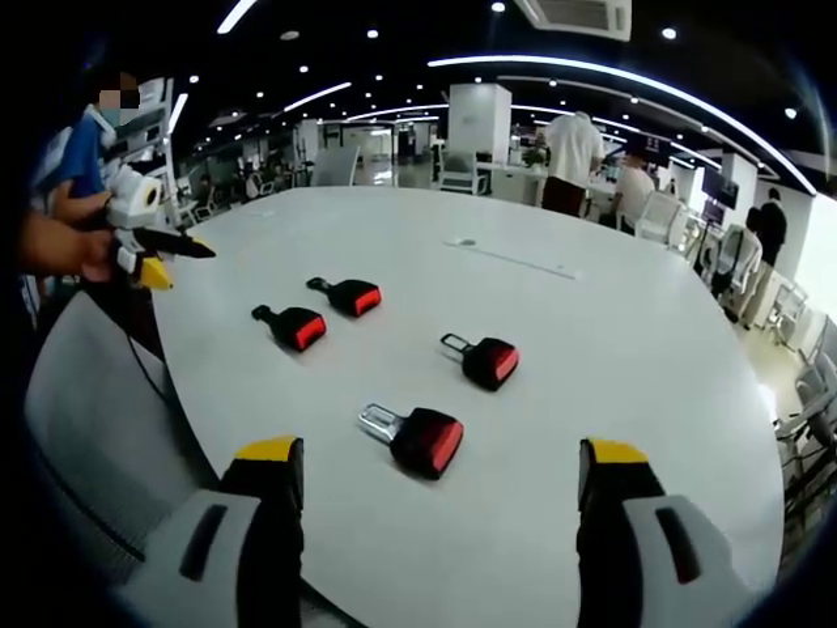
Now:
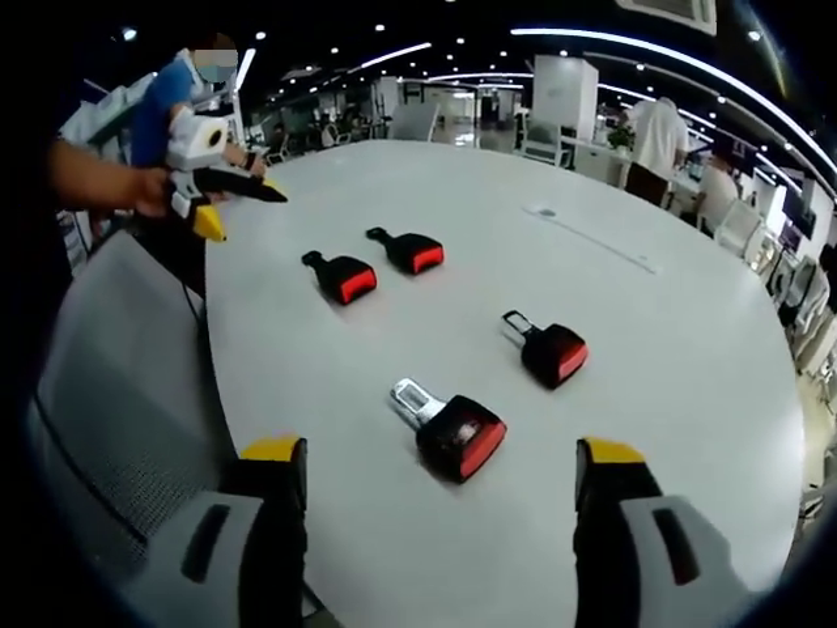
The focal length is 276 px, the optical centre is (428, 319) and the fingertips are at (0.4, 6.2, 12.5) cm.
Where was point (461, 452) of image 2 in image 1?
[430, 452]
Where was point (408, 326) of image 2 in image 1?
[360, 361]
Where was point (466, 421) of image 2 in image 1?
[430, 428]
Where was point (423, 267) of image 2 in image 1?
[364, 309]
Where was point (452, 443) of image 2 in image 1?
[422, 447]
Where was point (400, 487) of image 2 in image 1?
[385, 493]
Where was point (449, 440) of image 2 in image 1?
[418, 446]
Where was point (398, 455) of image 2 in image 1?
[375, 465]
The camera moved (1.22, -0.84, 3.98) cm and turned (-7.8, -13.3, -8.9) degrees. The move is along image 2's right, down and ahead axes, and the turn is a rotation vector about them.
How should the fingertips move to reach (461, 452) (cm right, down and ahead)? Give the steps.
Same point in image 1: (430, 452)
Lens distortion: small
With the camera's turn undone = (430, 452) rotated by (7.8, 13.3, 8.9) degrees = (476, 414)
Disparity in y = 414 - 452 = -38 px
Pixels from centre = 414 - 319 = 95 px
Depth = (focal length · move down - pixels from centre · move ahead) / disparity = (276 · (-0.84) - 95 · 3.98) / (-38) = (-231.84 - 378.1) / (-38) = -609.94 / (-38) = 16.1 cm
Right of the camera ≈ 2.0 cm
Down from the camera ≈ 8.4 cm
From the fingertips = (right, down, depth) - fingertips = (2.0, 8.4, 16.1) - (0.4, 6.2, 12.5) = (1.6, 2.2, 3.6) cm
If I closed now, would that point be between the fingertips? no
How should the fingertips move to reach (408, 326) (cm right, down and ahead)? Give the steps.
Same point in image 1: (360, 361)
Lens distortion: too large to triangulate
Depth by eye ≈ 27.3 cm
Right of the camera = (x - centre x) · depth / focal length = (408 - 428) · 27.3 / 276 = -2.0 cm
Down from the camera = (y - centre y) · depth / focal length = (326 - 319) · 27.3 / 276 = 0.7 cm
From the fingertips = (right, down, depth) - fingertips = (-2.0, 0.7, 27.3) - (0.4, 6.2, 12.5) = (-2.4, -5.5, 14.8) cm
If I closed now, would that point be between the fingertips? no
